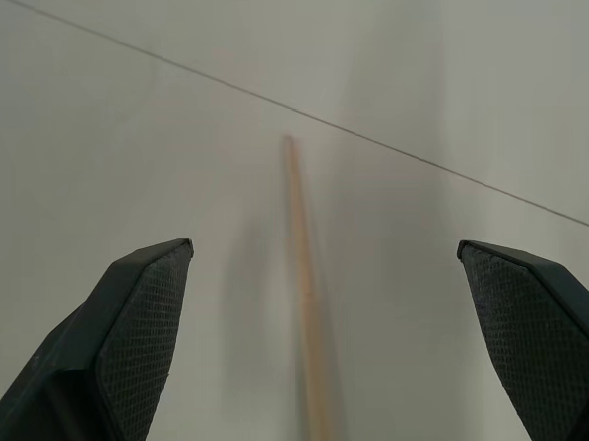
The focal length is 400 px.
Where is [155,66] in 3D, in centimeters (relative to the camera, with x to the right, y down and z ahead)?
(-6.9, -7.7, 19.6)

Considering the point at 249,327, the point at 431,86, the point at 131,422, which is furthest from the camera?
the point at 431,86

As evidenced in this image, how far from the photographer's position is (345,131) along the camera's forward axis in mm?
198

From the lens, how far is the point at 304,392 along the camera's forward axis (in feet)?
0.492

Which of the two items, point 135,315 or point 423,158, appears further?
point 423,158

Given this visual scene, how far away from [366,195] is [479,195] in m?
0.059

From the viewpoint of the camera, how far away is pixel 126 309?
0.065 m

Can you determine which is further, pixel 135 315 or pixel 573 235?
pixel 573 235

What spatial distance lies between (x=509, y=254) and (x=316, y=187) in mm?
108

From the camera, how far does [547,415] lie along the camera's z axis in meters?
0.068

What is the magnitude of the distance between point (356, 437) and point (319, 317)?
0.150 feet

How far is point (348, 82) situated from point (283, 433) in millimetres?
168

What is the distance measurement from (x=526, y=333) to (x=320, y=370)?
0.093 metres

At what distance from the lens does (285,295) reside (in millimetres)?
163

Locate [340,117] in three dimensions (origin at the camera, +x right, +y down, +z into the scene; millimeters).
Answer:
(23, -52, 201)

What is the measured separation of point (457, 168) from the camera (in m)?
0.200

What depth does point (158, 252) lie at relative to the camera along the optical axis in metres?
0.086

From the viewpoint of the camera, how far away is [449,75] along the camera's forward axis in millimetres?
222

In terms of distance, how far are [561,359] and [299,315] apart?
0.347 feet

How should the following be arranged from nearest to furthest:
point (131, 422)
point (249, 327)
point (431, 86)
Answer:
point (131, 422) < point (249, 327) < point (431, 86)

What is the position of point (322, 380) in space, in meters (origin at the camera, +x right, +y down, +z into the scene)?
(0.011, 0.062, 0.152)

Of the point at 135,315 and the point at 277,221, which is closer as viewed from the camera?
the point at 135,315

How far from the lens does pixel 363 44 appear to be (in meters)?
0.221
